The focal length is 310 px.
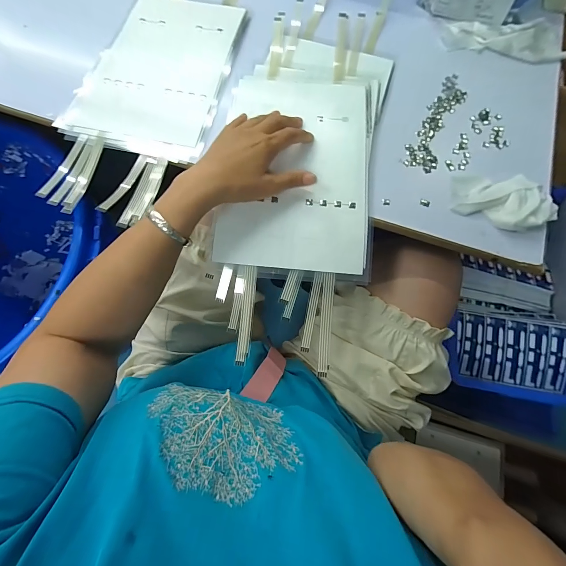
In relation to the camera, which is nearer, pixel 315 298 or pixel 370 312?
pixel 315 298

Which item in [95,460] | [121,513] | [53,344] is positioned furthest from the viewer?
[53,344]

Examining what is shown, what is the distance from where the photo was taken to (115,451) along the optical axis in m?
0.234

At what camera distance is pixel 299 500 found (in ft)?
0.812

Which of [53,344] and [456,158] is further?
[456,158]

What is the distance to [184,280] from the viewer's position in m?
0.415

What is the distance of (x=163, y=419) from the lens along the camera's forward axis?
0.259 metres

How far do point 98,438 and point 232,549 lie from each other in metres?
0.129

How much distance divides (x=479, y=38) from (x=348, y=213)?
33.3 centimetres

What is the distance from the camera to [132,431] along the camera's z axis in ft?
0.814

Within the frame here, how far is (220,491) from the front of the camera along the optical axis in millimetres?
239

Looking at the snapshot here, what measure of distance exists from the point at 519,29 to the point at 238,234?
47.9cm

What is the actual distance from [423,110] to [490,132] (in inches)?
3.37

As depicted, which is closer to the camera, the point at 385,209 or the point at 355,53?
the point at 385,209

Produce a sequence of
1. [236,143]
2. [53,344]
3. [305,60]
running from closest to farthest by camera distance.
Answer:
[53,344] → [236,143] → [305,60]

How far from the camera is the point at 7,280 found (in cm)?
84.4

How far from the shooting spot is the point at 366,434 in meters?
0.428

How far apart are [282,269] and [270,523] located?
0.734ft

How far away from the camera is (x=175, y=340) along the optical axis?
43.1 cm

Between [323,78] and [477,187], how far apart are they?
24.1 centimetres

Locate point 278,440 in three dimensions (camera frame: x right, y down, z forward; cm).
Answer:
(-0.6, 14.1, 29.1)

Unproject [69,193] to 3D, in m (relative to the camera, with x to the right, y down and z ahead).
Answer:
(-0.260, -0.109, 0.350)

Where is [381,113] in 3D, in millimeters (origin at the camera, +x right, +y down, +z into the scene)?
(124, -220, 398)
